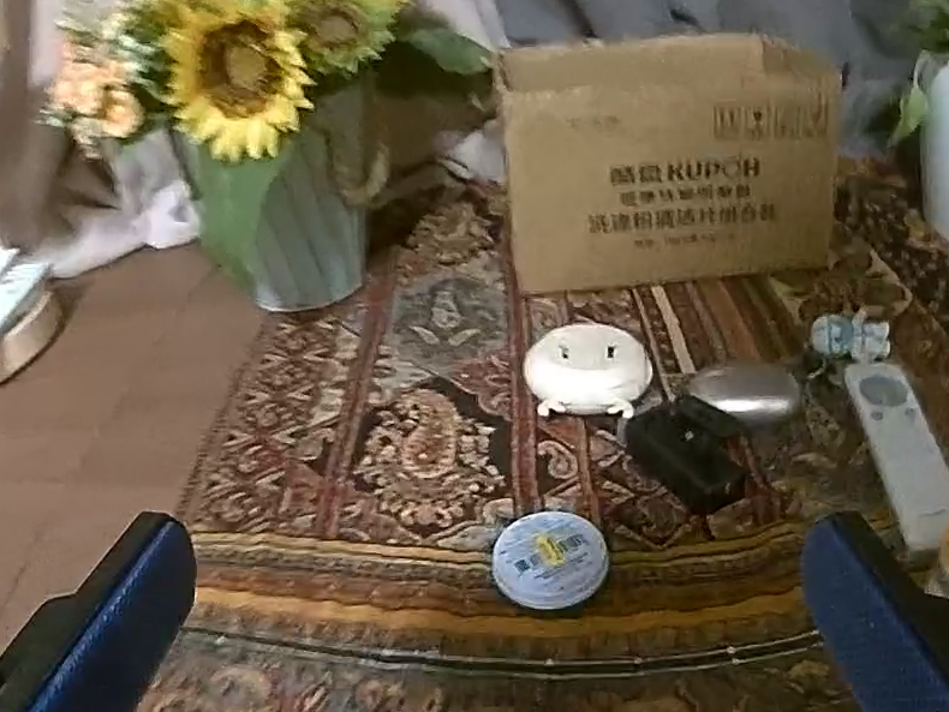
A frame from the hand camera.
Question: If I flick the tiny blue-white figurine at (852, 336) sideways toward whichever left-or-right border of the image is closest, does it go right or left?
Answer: Right

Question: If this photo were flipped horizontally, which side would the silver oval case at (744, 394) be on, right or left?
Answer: Left

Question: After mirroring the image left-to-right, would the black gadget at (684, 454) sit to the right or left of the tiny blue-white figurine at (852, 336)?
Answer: Right

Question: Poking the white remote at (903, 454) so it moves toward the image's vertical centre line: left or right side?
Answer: Right

